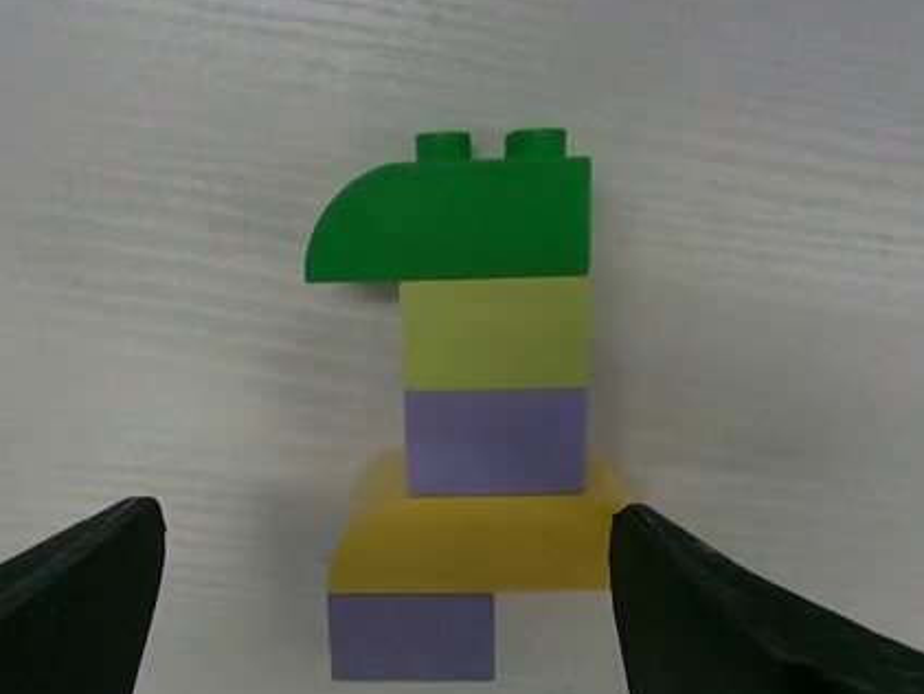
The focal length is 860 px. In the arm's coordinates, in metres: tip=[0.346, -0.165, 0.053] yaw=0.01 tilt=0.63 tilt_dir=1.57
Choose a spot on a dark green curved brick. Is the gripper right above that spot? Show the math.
Dark green curved brick: pixel (446, 216)
Going straight down, the gripper lands at: (379, 510)
Error right in the image: about 0.012 m
Error up in the image: about 0.051 m
Image right, in the arm's axes = (cos(yaw), sin(yaw)) = (cos(0.01), sin(0.01)) = (1.000, 0.010)
Image up, in the arm's axes = (-sin(yaw), cos(yaw)) = (-0.010, 1.000)
Move = error right * image right + error up * image up = 0.012 * (1.000, 0.010) + 0.051 * (-0.010, 1.000) = (0.011, 0.051) m
New position = tip + move = (0.346, -0.165) + (0.011, 0.051) = (0.357, -0.114) m
Distance to move = sqrt(0.011^2 + 0.051^2) = 0.052 m
Lined up (within 0.02 m)? 0.052 >= 0.02, so no
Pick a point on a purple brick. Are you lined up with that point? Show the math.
Purple brick: pixel (475, 442)
Going straight down, the gripper lands at: (379, 510)
Error right in the image: about 0.017 m
Error up in the image: about 0.013 m
Image right, in the arm's axes = (cos(yaw), sin(yaw)) = (cos(0.01), sin(0.01)) = (1.000, 0.010)
Image up, in the arm's axes = (-sin(yaw), cos(yaw)) = (-0.010, 1.000)
Move = error right * image right + error up * image up = 0.017 * (1.000, 0.010) + 0.013 * (-0.010, 1.000) = (0.017, 0.013) m
New position = tip + move = (0.346, -0.165) + (0.017, 0.013) = (0.363, -0.152) m
Distance to move = sqrt(0.017^2 + 0.013^2) = 0.021 m
Lined up (within 0.02 m)? 0.021 >= 0.02, so no
